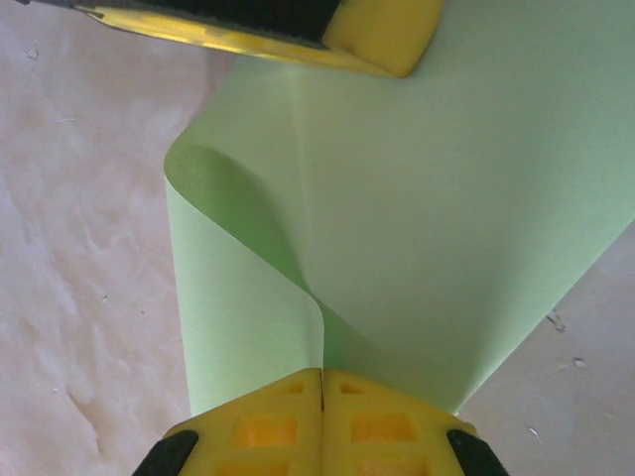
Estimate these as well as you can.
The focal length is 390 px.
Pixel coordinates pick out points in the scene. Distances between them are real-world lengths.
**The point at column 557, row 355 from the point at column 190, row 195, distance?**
roughly 9.9 centimetres

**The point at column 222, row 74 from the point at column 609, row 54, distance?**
roughly 9.1 centimetres

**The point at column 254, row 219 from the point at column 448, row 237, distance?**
roughly 5.0 centimetres

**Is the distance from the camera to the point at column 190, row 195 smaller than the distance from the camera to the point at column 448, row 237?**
no

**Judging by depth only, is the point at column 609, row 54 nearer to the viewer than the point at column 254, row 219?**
yes

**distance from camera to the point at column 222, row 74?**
roughly 11.0 centimetres

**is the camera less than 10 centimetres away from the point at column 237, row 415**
yes

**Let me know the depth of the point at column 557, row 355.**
roughly 7.9 centimetres

